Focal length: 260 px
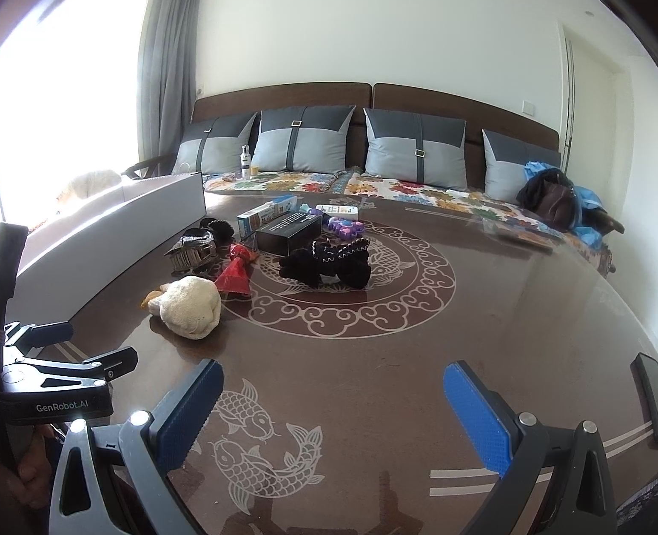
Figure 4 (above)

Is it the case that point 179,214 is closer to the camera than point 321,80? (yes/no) Yes
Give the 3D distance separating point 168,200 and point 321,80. 145.1 cm
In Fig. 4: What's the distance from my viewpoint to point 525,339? 22.9 cm
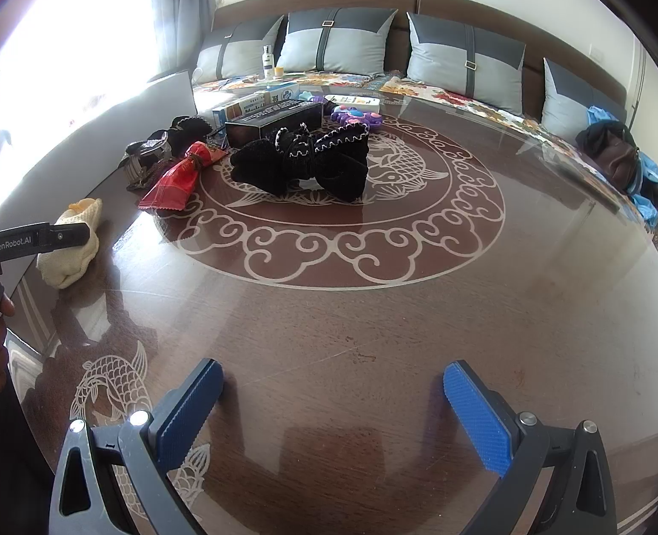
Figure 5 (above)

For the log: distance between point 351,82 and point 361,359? 102.1 cm
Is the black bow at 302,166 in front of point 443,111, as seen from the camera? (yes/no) Yes
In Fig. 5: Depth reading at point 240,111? 28.3 cm
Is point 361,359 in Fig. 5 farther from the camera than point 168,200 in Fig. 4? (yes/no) No
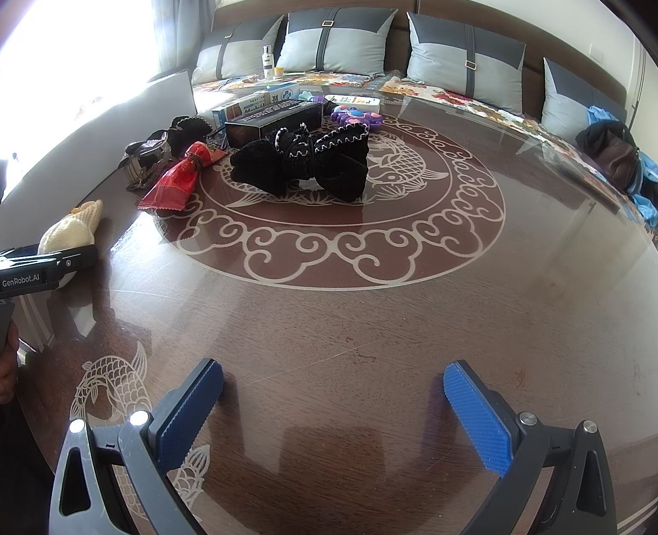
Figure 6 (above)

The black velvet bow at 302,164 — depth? 17.2 cm
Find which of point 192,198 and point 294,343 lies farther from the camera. Point 192,198
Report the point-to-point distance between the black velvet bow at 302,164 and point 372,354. 13.1 cm
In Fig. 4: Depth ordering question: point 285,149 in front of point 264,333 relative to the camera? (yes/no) No
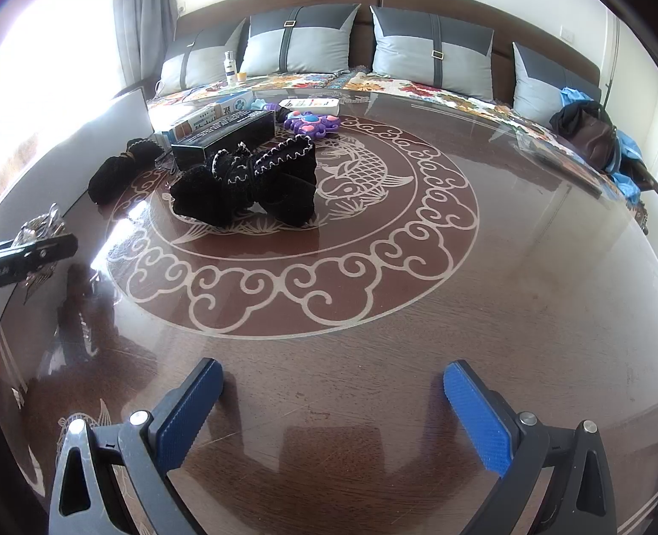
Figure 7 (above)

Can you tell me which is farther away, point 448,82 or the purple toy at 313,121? Point 448,82
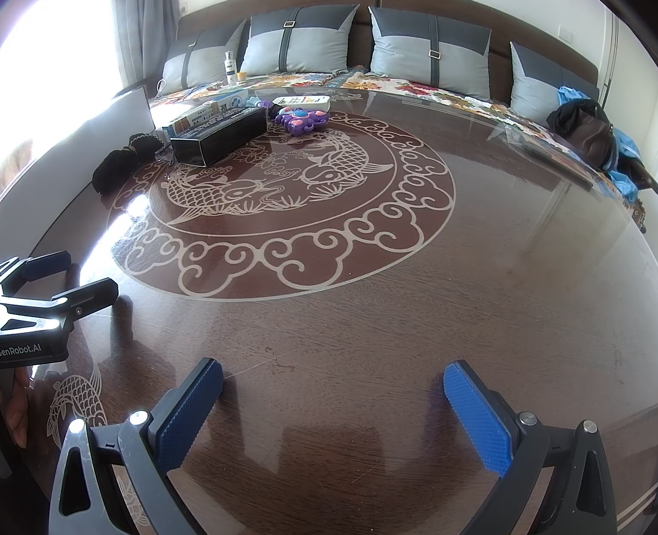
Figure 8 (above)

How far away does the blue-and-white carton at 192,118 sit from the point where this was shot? 26.8 cm
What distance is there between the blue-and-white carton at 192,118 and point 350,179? 23.9 cm
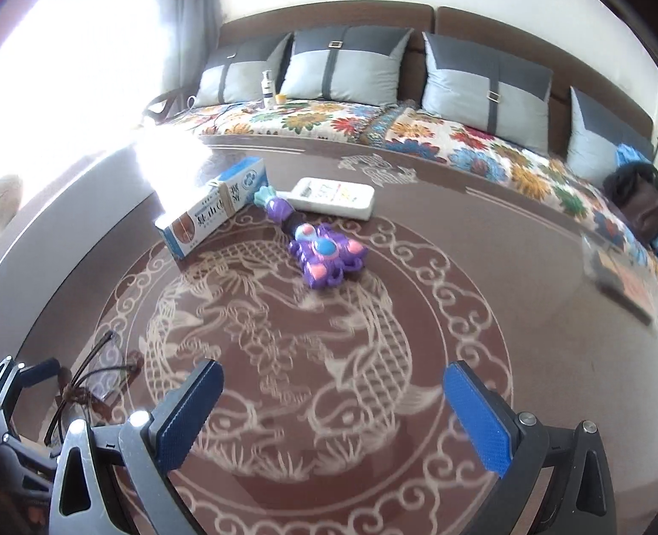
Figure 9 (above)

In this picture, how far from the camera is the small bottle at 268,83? 84.2 cm
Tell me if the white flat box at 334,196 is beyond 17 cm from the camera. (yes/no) Yes
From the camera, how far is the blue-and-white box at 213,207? 24.5 cm
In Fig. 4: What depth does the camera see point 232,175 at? 135.3 cm
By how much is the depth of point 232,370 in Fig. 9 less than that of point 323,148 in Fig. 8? 9.1 cm
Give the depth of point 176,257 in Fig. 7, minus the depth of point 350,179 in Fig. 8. -5.1 cm
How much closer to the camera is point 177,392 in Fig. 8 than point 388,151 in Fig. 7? 17.2 cm
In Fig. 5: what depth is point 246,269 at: 15.1 cm
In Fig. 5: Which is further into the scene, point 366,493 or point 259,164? Point 259,164
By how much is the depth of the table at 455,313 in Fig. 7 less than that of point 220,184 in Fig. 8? 8.2 cm
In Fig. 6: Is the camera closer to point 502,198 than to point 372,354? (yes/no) No
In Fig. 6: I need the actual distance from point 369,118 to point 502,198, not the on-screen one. 17.6 cm
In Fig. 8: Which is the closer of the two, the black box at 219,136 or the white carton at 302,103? The black box
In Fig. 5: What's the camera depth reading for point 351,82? 81.0 cm
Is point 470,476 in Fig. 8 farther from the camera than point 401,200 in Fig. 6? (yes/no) No
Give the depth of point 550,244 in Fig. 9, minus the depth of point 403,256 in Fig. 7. 9.2 cm
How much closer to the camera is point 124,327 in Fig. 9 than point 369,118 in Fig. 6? 9.7 cm
